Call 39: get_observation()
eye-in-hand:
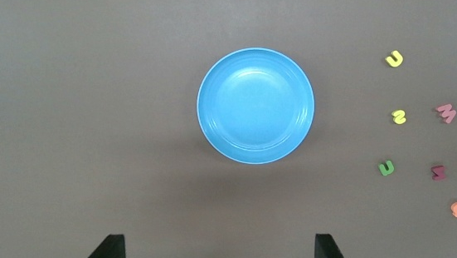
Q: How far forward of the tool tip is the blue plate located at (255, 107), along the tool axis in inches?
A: About 15.9 inches
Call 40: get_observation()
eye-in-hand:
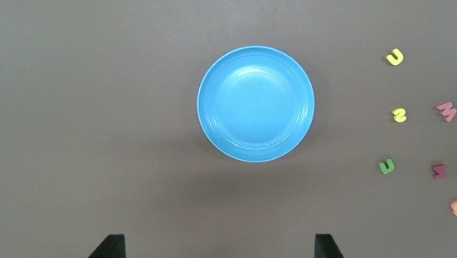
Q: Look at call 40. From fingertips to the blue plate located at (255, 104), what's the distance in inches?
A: About 16.1 inches
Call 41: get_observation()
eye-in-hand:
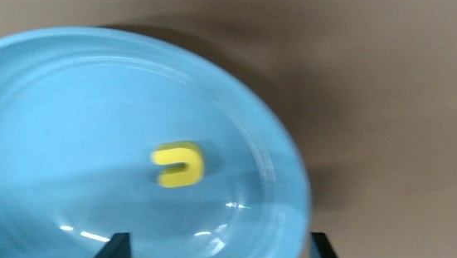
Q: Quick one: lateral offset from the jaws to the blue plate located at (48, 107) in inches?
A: 3.4 inches to the left
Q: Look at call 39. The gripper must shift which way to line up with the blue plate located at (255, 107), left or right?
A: Right
